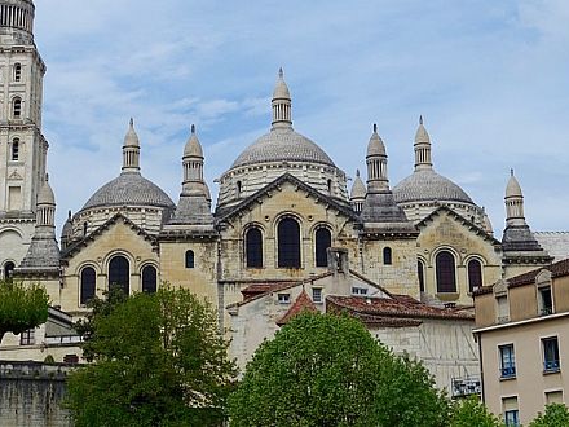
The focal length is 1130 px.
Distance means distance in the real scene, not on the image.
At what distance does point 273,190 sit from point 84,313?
45.4 feet

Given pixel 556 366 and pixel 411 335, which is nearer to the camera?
pixel 556 366

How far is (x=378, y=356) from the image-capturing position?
107ft

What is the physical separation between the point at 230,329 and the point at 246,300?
4.64 metres

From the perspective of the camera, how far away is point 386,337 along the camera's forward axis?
129 feet

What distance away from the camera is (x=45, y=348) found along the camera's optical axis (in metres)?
60.6

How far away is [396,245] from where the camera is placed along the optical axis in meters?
61.4

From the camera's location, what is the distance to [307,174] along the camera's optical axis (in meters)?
71.7

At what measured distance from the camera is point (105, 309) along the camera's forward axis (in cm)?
5430

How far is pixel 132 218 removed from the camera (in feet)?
258

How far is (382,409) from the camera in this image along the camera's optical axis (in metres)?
30.2

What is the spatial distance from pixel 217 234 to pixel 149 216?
1850 centimetres

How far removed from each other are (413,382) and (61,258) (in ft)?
137

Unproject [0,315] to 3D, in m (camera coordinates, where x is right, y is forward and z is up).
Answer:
(-12.28, 49.47, -4.39)

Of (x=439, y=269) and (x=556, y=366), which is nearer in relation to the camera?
(x=556, y=366)

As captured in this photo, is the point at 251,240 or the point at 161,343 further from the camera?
the point at 251,240

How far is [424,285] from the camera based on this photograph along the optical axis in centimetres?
6487

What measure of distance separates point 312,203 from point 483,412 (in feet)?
116

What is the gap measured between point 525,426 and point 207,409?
46.8 feet

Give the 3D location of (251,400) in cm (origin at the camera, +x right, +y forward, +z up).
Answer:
(-95, 3256, -537)

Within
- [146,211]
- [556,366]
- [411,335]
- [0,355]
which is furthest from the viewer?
[146,211]

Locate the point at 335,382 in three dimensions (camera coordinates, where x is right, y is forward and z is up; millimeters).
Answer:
(1442, 31906, -4764)

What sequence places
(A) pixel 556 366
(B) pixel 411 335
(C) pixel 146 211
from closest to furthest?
(A) pixel 556 366
(B) pixel 411 335
(C) pixel 146 211
